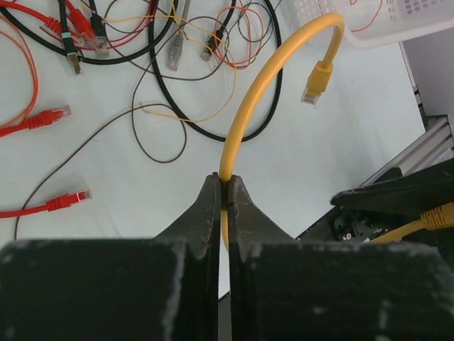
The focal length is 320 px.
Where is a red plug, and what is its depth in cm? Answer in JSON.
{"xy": [46, 117], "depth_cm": 32.6}
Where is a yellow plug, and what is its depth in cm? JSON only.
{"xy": [321, 75], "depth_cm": 21.3}
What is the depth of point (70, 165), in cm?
34.6
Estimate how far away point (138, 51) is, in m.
0.375
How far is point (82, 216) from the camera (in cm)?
35.0
